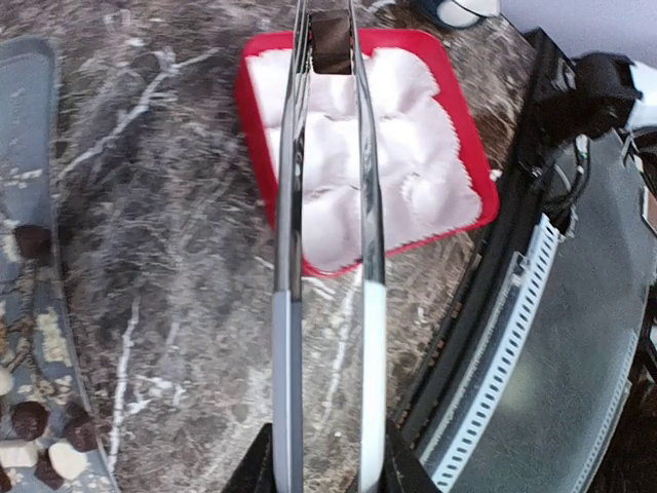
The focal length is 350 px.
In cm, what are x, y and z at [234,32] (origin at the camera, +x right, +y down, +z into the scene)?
(-7.8, -19.6, 27.5)

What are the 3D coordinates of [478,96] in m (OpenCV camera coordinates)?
(0.188, -0.178, 0.360)

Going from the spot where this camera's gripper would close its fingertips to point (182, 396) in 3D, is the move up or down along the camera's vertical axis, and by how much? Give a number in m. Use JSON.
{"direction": "down", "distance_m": 0.061}

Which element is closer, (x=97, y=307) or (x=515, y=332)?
(x=97, y=307)

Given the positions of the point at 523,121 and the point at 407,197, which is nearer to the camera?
the point at 407,197

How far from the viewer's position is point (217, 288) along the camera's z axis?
0.846 feet

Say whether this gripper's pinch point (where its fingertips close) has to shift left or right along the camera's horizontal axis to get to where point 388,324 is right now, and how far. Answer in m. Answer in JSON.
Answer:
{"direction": "right", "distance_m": 0.058}

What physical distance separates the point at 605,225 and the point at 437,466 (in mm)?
445

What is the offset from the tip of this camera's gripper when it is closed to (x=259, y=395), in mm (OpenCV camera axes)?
(-50, 64, 169)

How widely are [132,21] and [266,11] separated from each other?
0.128m

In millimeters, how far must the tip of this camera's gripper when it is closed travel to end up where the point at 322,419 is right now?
205

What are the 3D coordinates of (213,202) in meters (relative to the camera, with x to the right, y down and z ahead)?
(-0.082, -0.034, 0.261)

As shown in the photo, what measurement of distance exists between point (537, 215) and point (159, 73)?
43.5cm

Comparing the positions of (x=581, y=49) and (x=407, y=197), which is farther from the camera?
(x=581, y=49)

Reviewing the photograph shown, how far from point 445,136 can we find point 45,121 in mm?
353

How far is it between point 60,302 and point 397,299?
0.279 m

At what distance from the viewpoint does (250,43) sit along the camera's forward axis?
0.220 meters

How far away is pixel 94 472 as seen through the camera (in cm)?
20.6

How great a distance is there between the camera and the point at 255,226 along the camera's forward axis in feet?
0.887

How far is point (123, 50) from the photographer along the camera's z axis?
0.242 metres

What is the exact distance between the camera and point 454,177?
0.305m

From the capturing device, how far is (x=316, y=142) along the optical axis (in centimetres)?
28.2

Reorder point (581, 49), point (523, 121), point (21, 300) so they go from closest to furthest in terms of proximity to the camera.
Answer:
point (21, 300) → point (523, 121) → point (581, 49)

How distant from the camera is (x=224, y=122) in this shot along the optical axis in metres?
0.268

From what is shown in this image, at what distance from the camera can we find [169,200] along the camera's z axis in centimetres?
25.1

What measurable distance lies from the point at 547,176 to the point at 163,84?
0.441 metres

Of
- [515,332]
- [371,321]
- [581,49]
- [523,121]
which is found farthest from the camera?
[581,49]
